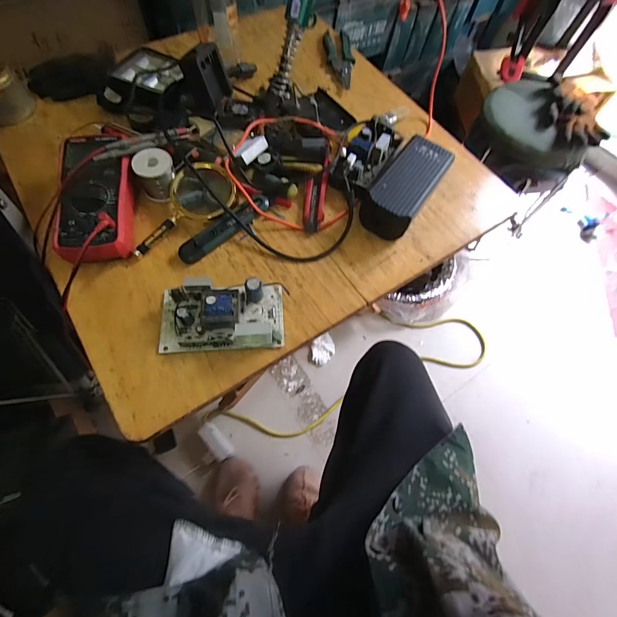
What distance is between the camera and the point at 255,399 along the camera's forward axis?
914 mm

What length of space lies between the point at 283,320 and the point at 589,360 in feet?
3.284

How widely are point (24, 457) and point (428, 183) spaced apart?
851 millimetres

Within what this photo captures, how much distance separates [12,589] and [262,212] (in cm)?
76.8

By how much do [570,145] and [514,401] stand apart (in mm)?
661

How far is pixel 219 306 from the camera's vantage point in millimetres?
395

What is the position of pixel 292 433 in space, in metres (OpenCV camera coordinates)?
(-0.041, 0.326, 0.893)

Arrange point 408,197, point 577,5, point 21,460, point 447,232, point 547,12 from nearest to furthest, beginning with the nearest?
point 408,197
point 447,232
point 21,460
point 547,12
point 577,5

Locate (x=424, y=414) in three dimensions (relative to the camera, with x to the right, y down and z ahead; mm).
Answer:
(177, 161, 520)

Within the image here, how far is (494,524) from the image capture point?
450 mm

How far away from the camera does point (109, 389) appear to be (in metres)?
0.390

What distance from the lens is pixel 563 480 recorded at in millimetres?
903

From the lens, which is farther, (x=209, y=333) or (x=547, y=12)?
(x=547, y=12)

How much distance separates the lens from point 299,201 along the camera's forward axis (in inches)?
20.39

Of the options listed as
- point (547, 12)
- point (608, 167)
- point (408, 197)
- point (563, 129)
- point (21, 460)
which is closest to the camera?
point (408, 197)

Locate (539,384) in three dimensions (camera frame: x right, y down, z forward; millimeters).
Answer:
(635, 210, 939)

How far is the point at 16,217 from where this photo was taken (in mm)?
452

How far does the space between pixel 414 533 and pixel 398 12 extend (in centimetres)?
120.3

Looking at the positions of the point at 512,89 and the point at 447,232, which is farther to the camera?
the point at 512,89

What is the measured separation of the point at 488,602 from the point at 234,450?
683 mm

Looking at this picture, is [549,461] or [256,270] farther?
[549,461]

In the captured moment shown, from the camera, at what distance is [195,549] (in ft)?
1.227

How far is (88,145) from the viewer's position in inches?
18.49
